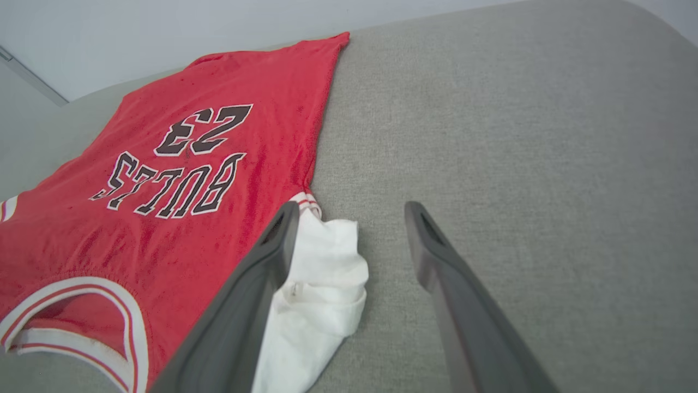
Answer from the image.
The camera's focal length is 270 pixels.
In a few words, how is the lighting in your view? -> Soft and even
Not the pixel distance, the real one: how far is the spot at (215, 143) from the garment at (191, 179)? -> 1.9 in
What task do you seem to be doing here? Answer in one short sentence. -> I seem to be handling or folding a jersey on a grey surface.
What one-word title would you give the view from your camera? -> Jersey
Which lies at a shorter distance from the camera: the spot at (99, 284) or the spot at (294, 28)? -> The spot at (99, 284)
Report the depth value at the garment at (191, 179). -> 10.4 in
